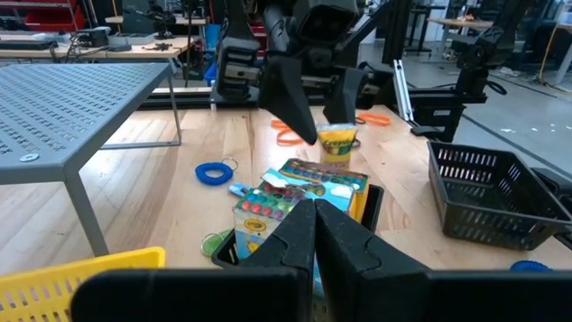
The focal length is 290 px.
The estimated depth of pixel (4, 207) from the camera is 36 cm.
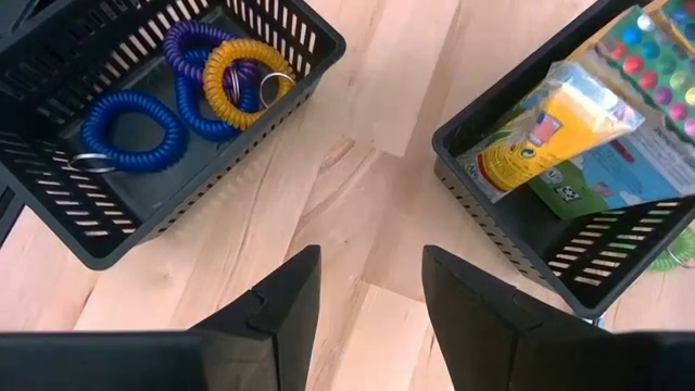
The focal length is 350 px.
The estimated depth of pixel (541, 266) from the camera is 16 cm.
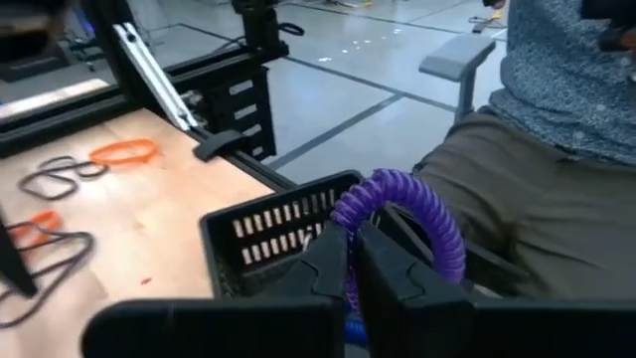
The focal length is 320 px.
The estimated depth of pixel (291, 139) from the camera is 201 cm.
